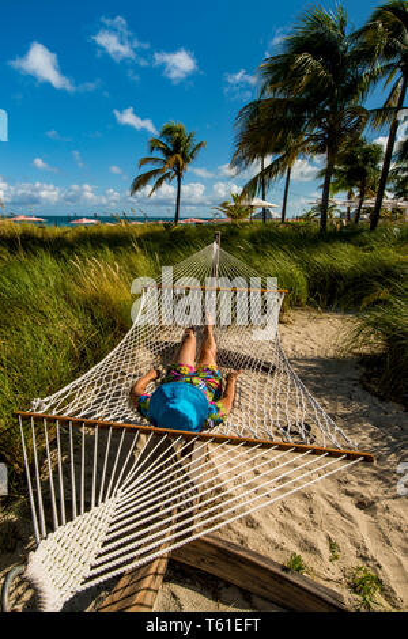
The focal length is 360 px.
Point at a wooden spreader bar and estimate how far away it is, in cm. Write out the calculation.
Position in the image: (200, 435)
Edge pixels: (15, 413), (371, 457)
Size in pixels = sqrt((371 - 15)**2 + (457 - 413)**2) = 359 px
True size ~ 145.1 cm
Depth = focal length * true size / size in pixels = 360 * 145.1 / 359 = 145.5 cm
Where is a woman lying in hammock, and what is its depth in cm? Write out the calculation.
Position in the image: (189, 393)
Edge pixels: (151, 423), (215, 363)
Size in pixels = sqrt((215 - 151)**2 + (423 - 363)**2) = 88 px
True size ~ 47.5 cm
Depth = focal length * true size / size in pixels = 360 * 47.5 / 88 = 194.3 cm
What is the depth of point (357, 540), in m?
1.726
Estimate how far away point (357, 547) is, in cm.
170.1
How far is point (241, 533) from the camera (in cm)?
173.6
